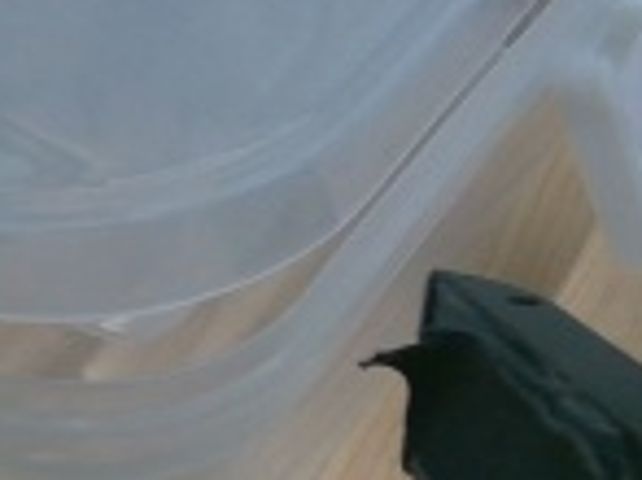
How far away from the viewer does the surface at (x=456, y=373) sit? 10 cm
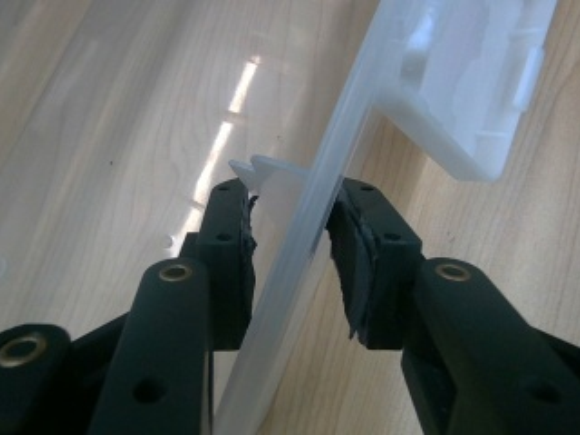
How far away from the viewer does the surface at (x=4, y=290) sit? 18 cm
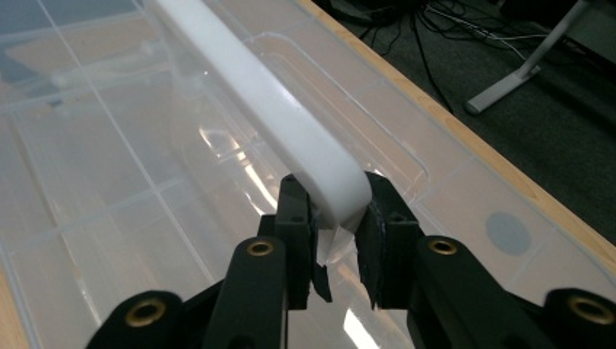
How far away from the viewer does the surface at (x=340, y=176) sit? 9 cm
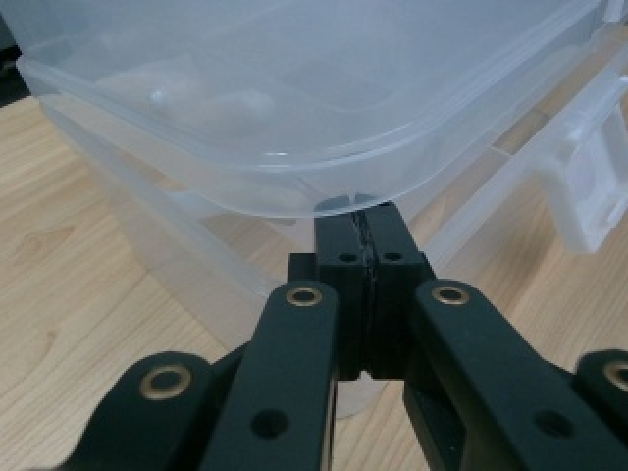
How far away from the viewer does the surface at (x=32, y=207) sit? 28 cm
